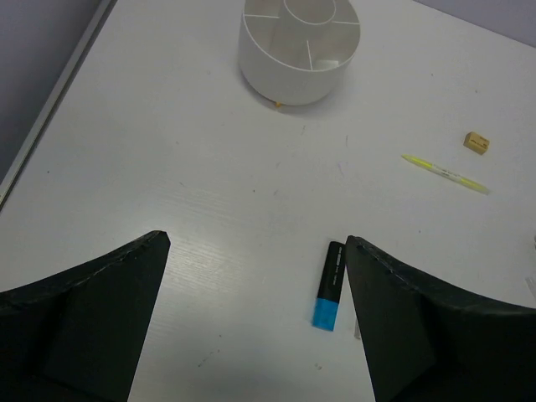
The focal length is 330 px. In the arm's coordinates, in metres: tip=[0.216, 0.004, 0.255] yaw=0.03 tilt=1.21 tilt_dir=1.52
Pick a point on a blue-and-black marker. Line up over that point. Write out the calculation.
Blue-and-black marker: pixel (328, 297)
Where the gripper would land: (220, 283)
Error right in the image ~ 0.126 m
Error up in the image ~ -0.016 m
Image right, in the arm's axes = (cos(yaw), sin(yaw)) = (cos(0.03), sin(0.03)) = (1.000, 0.030)
Image up, in the arm's axes = (-sin(yaw), cos(yaw)) = (-0.030, 1.000)
Move = error right * image right + error up * image up = 0.126 * (1.000, 0.030) + (-0.016) * (-0.030, 1.000) = (0.126, -0.012) m
Goal = tip + move = (0.216, 0.004) + (0.126, -0.012) = (0.342, -0.008) m
Length of the move = sqrt(0.126**2 + (-0.012)**2) = 0.127 m
Lined up already (within 0.02 m)? 0.127 >= 0.02, so no
